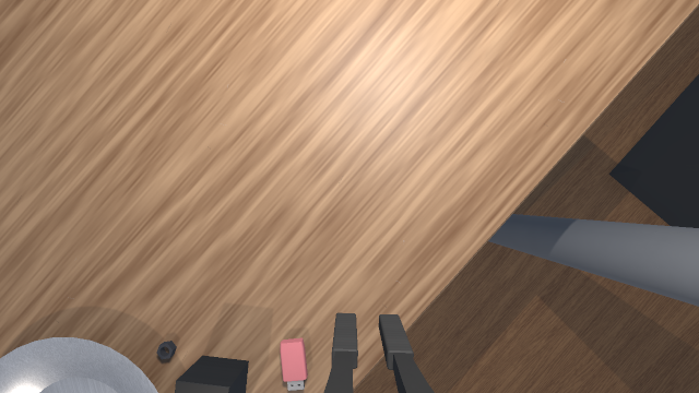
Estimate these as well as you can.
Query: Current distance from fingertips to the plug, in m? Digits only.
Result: 0.160
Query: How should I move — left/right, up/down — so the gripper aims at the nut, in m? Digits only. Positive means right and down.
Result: (-0.174, 0.083)
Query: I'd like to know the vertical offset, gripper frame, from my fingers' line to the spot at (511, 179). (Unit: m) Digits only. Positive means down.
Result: -0.072
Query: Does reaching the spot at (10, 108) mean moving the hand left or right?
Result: left
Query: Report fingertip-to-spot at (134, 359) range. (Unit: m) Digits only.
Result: 0.261
